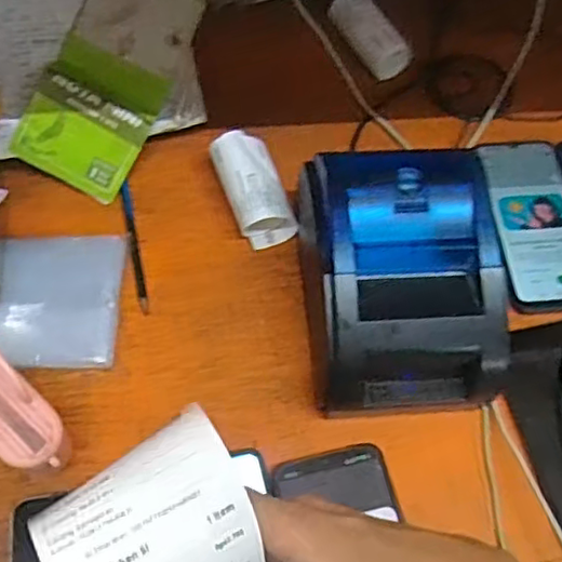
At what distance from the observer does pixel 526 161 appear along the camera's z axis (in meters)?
0.618

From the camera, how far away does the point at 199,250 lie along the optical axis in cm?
55.1

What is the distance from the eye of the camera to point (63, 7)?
562 millimetres

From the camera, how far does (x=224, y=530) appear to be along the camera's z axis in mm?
268

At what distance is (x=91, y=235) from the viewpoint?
546 millimetres

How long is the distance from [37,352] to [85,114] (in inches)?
7.61

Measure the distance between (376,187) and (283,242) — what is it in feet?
0.382

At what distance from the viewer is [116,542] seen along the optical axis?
0.821 ft

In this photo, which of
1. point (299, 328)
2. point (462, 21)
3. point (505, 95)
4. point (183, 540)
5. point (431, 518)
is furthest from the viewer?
point (462, 21)

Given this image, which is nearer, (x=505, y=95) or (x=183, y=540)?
(x=183, y=540)

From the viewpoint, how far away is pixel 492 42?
71.5cm

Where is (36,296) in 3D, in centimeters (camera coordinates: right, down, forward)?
(-18.6, 1.2, 51.5)

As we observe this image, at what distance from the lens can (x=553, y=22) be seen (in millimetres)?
690

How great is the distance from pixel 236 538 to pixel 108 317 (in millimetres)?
279

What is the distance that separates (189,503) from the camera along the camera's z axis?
0.865 feet

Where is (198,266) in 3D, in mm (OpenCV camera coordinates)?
(-66, -12, 546)

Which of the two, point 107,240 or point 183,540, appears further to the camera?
point 107,240

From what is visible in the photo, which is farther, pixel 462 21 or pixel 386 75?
pixel 462 21

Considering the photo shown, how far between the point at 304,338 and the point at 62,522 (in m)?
0.296

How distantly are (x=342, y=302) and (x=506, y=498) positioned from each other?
0.184m

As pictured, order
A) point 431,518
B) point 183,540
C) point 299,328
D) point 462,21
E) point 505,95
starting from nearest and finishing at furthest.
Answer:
point 183,540
point 431,518
point 299,328
point 505,95
point 462,21

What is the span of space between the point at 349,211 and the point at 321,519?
23.2 centimetres

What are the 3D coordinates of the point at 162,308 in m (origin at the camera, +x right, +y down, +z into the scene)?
(-0.092, 0.021, 0.527)
